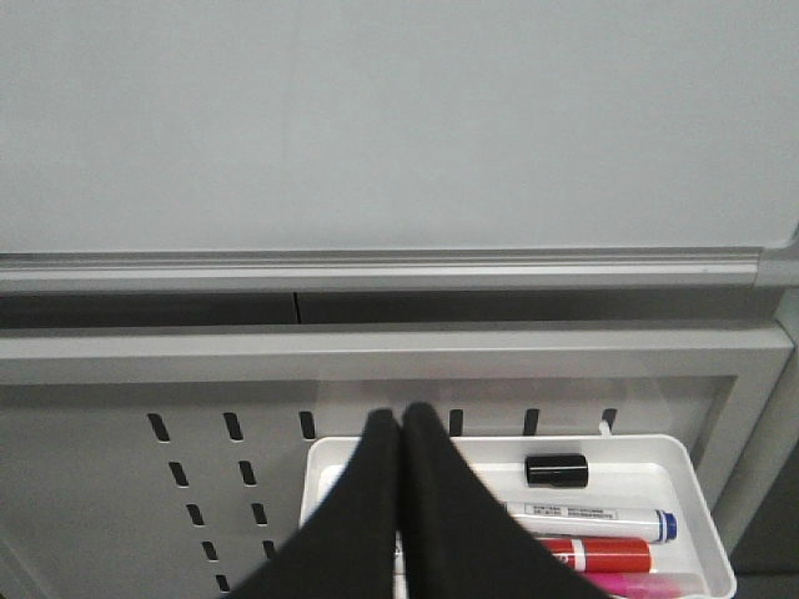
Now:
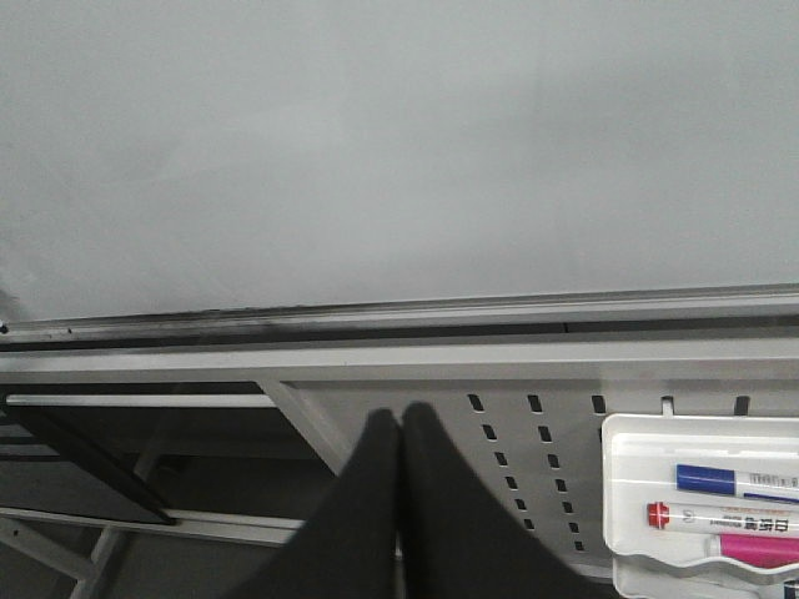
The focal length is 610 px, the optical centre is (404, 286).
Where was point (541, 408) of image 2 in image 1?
[241, 434]
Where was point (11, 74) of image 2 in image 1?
out of view
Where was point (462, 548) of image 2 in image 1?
on the gripper
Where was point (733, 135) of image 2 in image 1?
[426, 40]
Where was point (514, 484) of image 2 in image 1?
[214, 553]
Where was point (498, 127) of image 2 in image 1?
out of view
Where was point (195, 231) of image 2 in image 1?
out of view
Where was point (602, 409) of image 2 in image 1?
[312, 433]
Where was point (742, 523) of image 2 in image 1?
hidden
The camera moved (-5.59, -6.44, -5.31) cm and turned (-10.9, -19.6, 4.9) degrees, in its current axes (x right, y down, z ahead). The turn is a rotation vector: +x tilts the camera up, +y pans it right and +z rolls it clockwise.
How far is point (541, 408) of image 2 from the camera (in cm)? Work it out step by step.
Match in image 1: (241, 434)
Lens distortion: small
With the camera's turn undone = (241, 434) rotated by (10.9, 19.6, -4.9) degrees = (463, 316)
Shift in y = 316 - 408 = -92 px
Pixels from centre = 316 - 286 = 30 px
Depth = (focal length * move down - pixels from centre * move ahead) / shift = (610 * (-6.44) - 30 * (-5.31)) / (-92) = (-3928.4 - (-159.3)) / (-92) = -3769.1 / (-92) = 41.0 cm
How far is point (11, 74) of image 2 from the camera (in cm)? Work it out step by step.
Match in image 1: out of view, so can't triangulate
Estimated depth: about 26.4 cm
